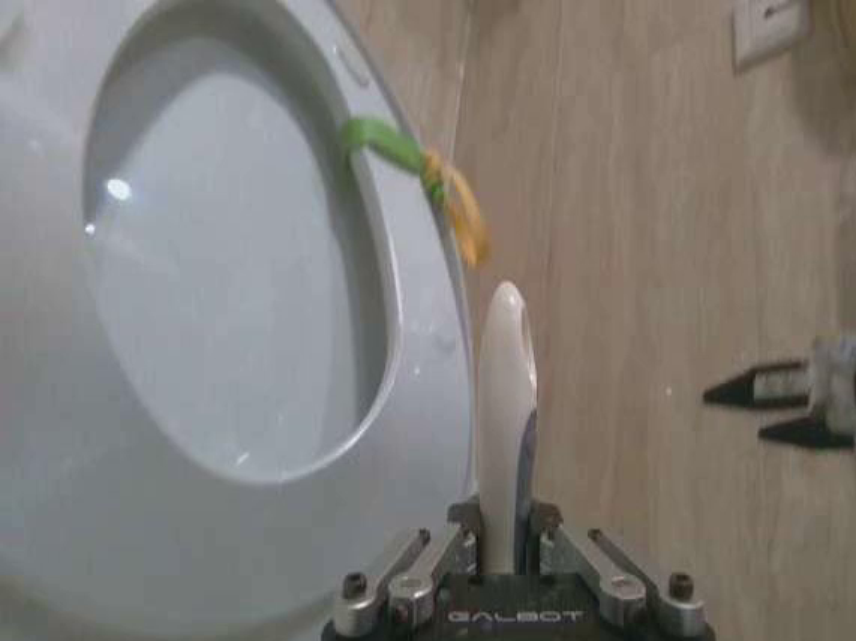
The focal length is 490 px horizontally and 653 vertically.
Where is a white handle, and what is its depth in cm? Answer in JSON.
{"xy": [505, 393], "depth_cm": 17.7}
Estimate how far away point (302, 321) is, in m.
0.391
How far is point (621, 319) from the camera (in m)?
0.690
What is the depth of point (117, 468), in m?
0.213
